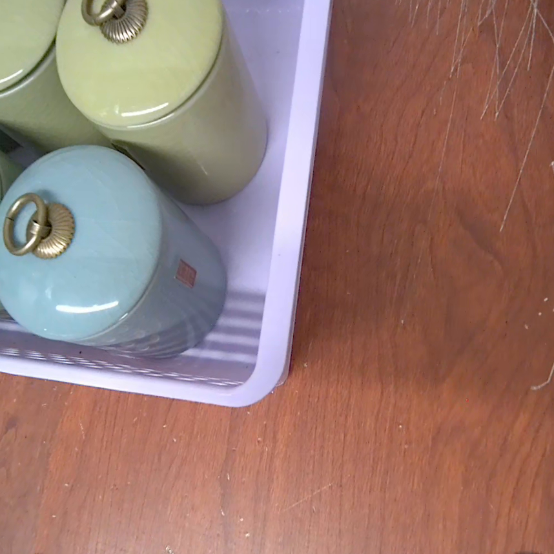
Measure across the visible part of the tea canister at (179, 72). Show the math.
Real size ≈ 7.3 cm
Edges: (80, 111), (239, 50)
Size in pixels = sqrt((239 - 80)^2 + (111 - 50)^2) = 170 px
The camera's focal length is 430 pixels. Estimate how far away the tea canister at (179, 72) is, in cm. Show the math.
Depth = focal length * real size / size in pixels = 430 * 7.3 / 170 = 18.5 cm
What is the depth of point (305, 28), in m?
0.173
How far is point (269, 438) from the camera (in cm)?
23.8
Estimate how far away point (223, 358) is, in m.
0.247
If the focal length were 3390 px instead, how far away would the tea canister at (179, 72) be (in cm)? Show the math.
Depth = focal length * real size / size in pixels = 3390 * 7.3 / 170 = 145.6 cm
